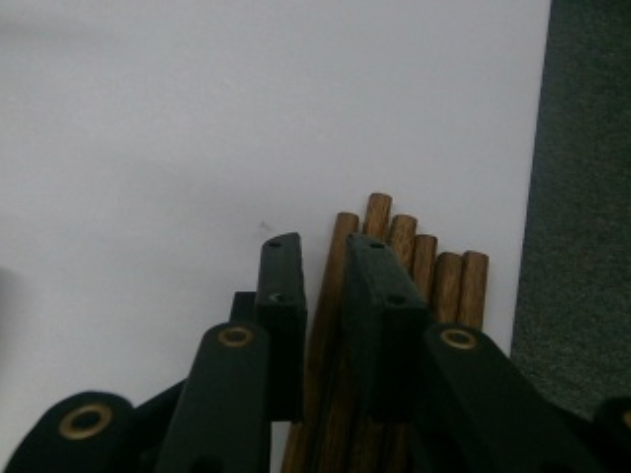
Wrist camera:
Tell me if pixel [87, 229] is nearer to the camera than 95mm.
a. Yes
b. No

b

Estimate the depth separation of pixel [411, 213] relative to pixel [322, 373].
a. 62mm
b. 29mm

b

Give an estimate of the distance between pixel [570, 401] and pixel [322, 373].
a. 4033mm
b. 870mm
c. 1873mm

b

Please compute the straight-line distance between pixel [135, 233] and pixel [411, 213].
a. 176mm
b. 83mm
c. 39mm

b

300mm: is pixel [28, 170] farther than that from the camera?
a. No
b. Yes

a

